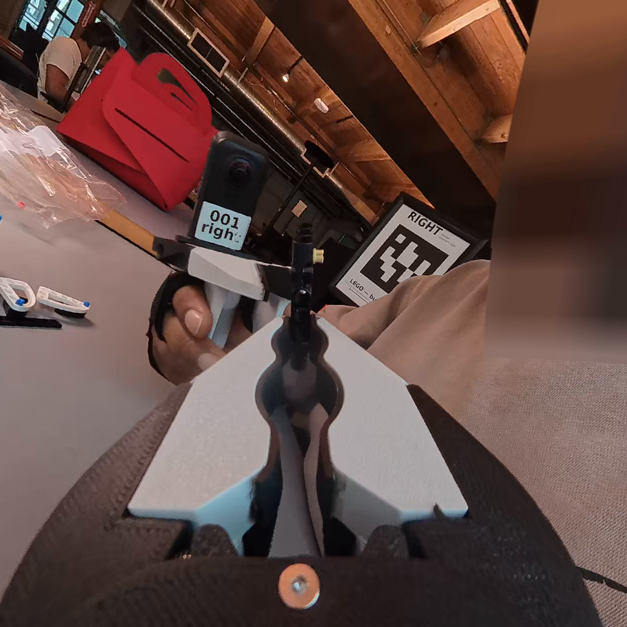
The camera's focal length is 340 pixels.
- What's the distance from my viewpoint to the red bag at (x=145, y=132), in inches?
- 34.6 inches
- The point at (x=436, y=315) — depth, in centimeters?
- 35.0 centimeters
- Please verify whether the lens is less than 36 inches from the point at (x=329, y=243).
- no
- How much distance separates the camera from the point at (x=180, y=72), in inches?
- 34.9 inches
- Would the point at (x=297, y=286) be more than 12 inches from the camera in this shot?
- no
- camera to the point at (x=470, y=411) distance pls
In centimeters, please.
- 24.2 centimeters
